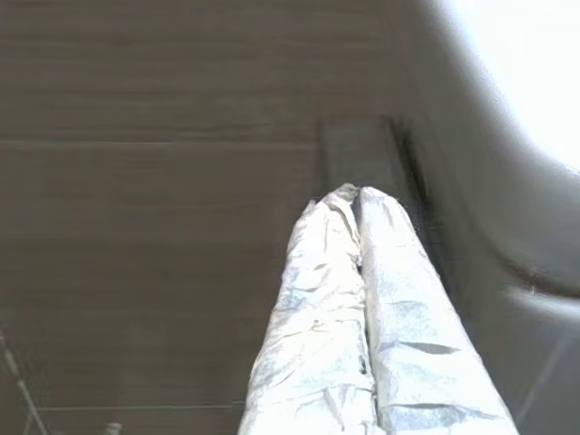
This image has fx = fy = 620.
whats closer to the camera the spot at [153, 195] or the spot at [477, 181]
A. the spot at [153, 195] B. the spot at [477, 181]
B. the spot at [477, 181]

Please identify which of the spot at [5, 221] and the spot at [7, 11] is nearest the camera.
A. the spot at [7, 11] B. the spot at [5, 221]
A. the spot at [7, 11]

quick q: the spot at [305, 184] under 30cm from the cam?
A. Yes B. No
B. No

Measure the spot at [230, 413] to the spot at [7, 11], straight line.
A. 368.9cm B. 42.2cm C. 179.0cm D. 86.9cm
B. 42.2cm

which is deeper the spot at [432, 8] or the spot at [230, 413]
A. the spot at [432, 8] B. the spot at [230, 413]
B. the spot at [230, 413]

